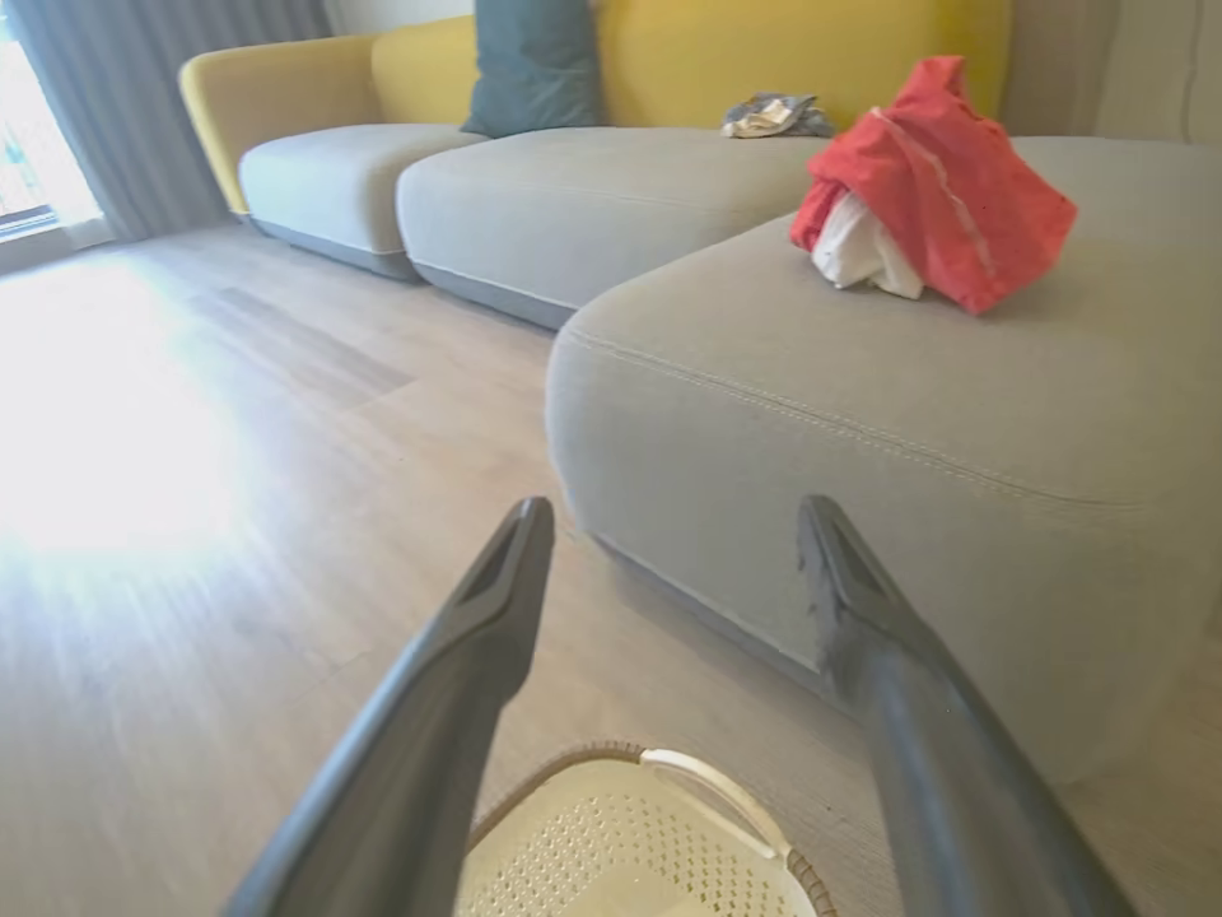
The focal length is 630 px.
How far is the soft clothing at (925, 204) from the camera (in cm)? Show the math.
Actual size: about 17.3 cm
Opposite edges: (855, 126), (1007, 294)
Apparent size = sqrt((1007 - 855)^2 + (294 - 126)^2) = 227 px
Distance from the camera = focal length * actual size / apparent size = 630 * 17.3 / 227 = 48.0 cm
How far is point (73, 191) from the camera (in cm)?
253.4
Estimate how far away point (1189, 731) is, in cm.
57.5
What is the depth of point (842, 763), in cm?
57.0
